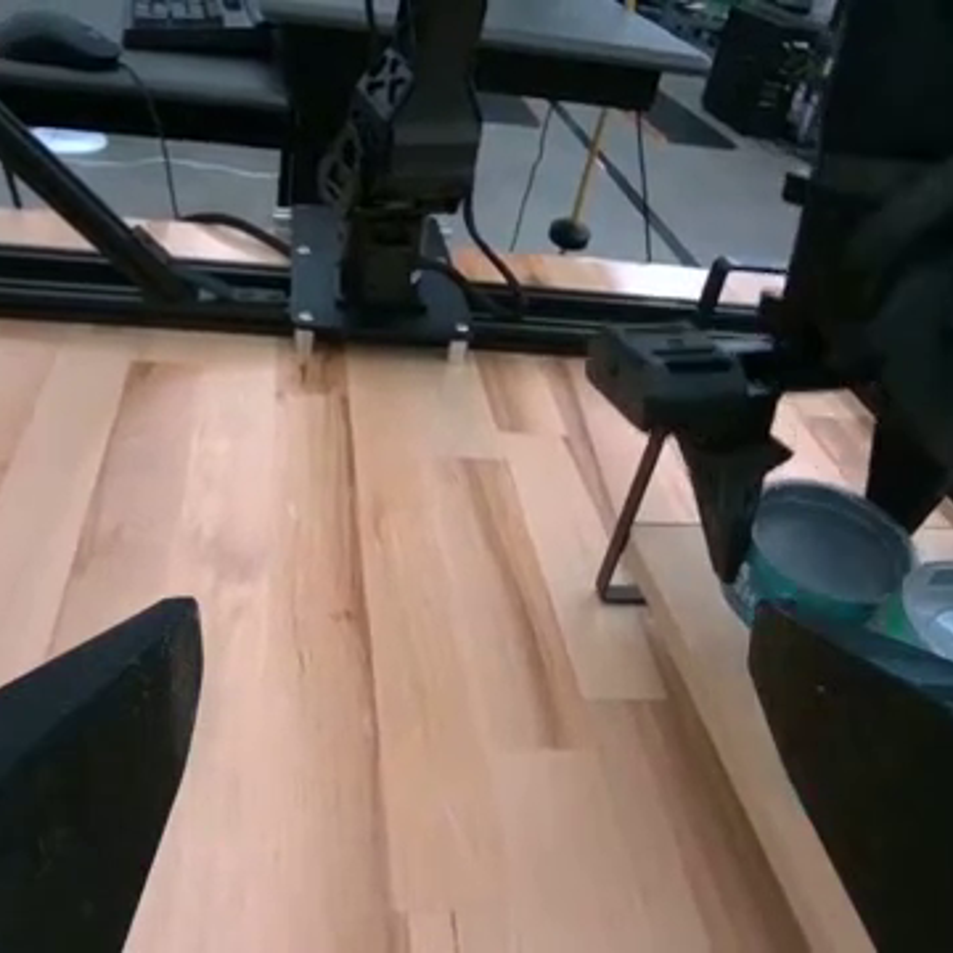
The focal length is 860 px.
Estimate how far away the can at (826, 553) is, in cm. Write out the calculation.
Actual size ~ 6.3 cm
Edge pixels: (747, 553), (914, 553)
Apparent size = 914 - 747 = 167 px
Distance from the camera = focal length * actual size / apparent size = 860 * 6.3 / 167 = 32.4 cm
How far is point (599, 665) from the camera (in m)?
0.40
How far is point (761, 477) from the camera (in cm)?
30.1
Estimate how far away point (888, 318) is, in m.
0.26
